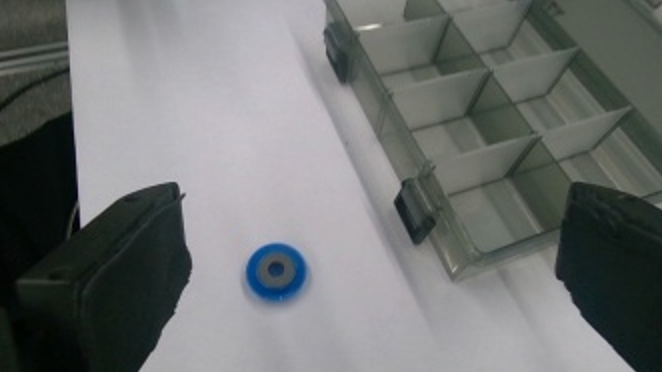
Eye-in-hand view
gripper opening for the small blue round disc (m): 0.028
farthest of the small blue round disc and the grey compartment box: grey compartment box
